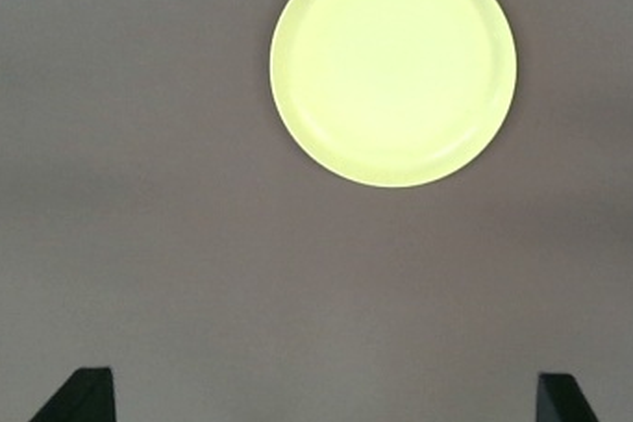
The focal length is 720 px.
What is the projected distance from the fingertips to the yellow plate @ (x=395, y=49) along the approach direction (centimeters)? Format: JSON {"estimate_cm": 39.8}
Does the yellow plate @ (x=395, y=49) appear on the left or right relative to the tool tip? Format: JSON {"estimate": "right"}
